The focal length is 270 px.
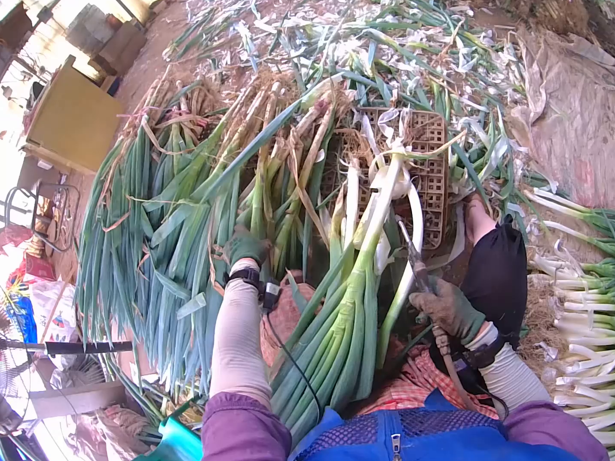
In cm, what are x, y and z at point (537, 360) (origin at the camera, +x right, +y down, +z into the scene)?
(63.7, 37.7, 46.1)

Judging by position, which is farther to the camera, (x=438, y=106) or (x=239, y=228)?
(x=438, y=106)

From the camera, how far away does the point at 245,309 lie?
1.337 feet

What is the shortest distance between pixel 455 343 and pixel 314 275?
15.66 inches

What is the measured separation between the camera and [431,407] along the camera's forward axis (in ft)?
0.889

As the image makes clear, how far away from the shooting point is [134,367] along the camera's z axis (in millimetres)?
1006

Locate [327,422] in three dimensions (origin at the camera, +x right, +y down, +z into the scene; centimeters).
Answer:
(2.3, 28.9, 32.0)

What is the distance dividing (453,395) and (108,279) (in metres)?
0.924

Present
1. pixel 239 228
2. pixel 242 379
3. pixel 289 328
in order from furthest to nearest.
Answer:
pixel 239 228 → pixel 289 328 → pixel 242 379

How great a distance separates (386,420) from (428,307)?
0.184m

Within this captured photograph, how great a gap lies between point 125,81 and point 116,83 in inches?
3.54

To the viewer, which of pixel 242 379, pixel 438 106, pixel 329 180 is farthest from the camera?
pixel 438 106

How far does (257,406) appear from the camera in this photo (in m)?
0.252

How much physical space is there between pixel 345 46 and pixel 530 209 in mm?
1024

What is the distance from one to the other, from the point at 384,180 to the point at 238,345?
1.544 feet

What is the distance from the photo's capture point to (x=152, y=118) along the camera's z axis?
0.753m

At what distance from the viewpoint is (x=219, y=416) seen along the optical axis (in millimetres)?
230

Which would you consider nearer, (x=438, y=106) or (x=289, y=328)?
(x=289, y=328)

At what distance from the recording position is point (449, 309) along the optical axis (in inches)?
13.38

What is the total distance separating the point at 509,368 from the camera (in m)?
0.272

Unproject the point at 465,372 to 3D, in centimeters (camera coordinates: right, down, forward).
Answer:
(25.5, 24.0, 33.4)

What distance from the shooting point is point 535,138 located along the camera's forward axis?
0.727 m

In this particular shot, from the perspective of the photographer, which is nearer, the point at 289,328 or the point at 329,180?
the point at 289,328
